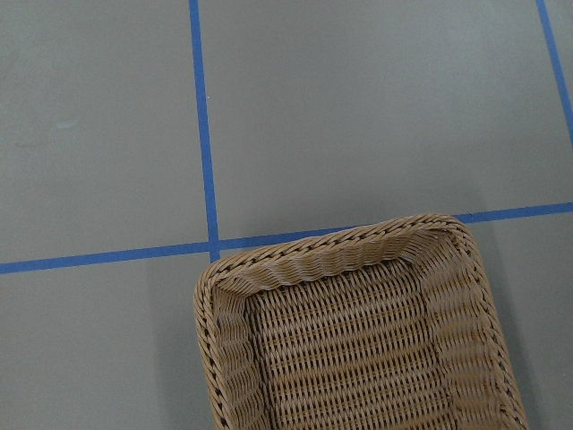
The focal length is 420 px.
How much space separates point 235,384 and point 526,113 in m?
0.423

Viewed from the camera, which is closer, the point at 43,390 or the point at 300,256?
the point at 300,256

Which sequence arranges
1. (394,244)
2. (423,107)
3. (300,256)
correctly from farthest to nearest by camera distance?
1. (423,107)
2. (394,244)
3. (300,256)

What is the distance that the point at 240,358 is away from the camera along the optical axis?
14.61 inches

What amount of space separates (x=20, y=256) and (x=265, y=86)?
12.12 inches

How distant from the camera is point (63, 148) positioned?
43.6 centimetres

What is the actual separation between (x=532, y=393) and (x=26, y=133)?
0.580m

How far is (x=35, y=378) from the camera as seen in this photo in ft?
1.282

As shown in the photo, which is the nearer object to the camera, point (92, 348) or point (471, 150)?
point (92, 348)

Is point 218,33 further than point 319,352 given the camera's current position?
Yes

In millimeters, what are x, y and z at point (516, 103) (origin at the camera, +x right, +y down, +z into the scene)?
(259, -128, 468)

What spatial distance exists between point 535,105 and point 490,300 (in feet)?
0.835

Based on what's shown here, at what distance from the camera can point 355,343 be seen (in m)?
0.393

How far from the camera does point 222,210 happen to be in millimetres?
431

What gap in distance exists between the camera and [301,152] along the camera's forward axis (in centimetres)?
44.7

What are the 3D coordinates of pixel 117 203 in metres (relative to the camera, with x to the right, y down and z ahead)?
(-0.174, -0.013, 0.428)

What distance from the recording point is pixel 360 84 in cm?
46.5

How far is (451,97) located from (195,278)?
34.2 cm

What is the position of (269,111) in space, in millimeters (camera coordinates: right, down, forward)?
(-19, -115, 454)

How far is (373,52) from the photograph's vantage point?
0.474 meters

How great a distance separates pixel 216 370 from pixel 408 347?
0.600ft

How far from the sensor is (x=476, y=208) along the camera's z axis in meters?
0.443

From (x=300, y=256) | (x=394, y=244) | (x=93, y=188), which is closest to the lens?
(x=300, y=256)
